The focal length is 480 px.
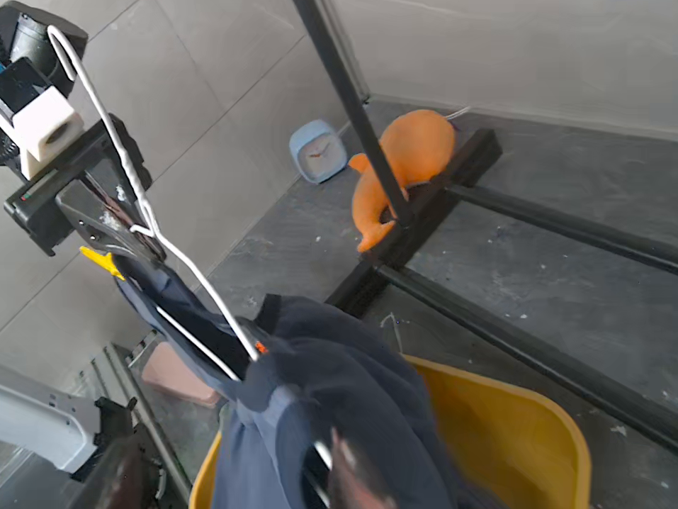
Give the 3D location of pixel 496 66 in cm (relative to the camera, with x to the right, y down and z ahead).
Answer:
(23.8, -27.8, 78.6)

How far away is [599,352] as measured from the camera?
22.10 inches

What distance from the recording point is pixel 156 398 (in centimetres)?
75.4

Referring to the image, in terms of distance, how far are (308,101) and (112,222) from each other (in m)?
0.750

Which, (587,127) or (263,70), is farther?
(263,70)

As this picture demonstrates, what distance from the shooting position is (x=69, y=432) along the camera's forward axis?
20.01 inches

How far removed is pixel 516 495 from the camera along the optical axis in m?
0.510

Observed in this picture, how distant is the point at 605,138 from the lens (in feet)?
2.350

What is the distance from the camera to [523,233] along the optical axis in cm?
67.6

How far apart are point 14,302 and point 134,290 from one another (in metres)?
0.571

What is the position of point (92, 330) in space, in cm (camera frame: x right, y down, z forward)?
(-46.5, 13.6, 84.3)

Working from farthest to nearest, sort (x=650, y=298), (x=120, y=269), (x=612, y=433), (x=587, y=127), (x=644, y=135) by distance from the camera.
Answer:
(x=587, y=127)
(x=644, y=135)
(x=650, y=298)
(x=612, y=433)
(x=120, y=269)

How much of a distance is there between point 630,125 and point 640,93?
0.154 feet

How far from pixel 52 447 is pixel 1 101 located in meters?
0.413

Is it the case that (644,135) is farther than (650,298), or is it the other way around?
(644,135)

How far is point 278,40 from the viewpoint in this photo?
2.948 ft

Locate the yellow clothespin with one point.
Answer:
(103, 263)

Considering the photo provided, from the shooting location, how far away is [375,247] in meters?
0.713
